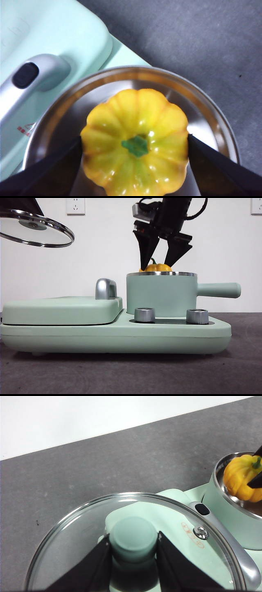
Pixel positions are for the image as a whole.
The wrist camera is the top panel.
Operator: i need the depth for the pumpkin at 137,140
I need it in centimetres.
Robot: 10.3 cm or so.
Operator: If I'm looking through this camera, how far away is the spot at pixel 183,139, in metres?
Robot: 0.107 m from the camera.
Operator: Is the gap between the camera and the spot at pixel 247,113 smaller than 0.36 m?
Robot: Yes.
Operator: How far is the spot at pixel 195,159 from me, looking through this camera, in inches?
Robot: About 4.1 in.
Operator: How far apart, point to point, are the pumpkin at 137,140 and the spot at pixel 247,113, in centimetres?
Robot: I'd say 24.4 cm.
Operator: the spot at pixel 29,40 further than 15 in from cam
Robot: No.
